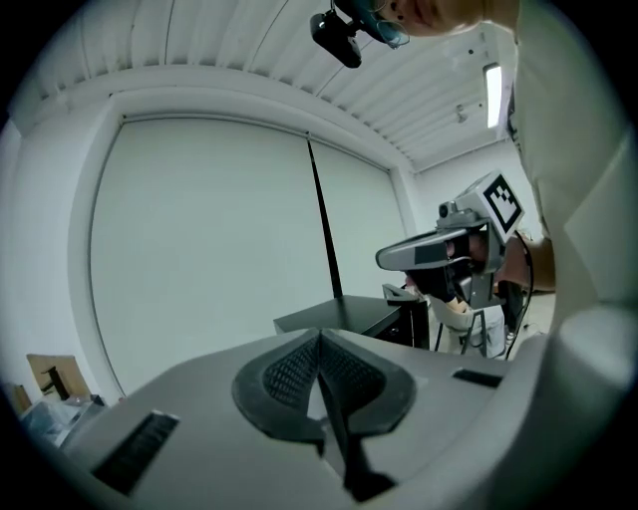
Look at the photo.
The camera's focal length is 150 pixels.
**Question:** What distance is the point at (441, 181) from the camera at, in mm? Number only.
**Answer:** 2447

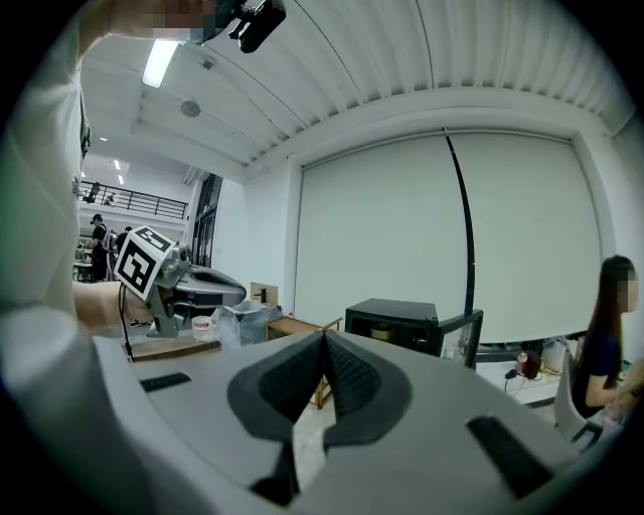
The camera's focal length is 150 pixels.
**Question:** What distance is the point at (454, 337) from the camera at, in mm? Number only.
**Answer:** 419

